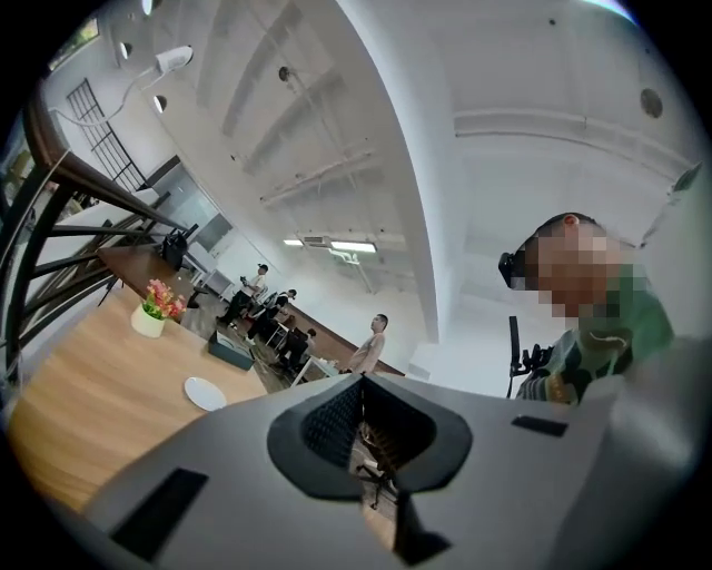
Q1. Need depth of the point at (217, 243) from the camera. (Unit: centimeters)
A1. Around 544 cm

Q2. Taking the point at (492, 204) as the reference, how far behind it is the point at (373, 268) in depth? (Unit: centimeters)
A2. Around 256 cm

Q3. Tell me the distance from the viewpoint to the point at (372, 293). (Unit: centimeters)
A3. Around 431 cm

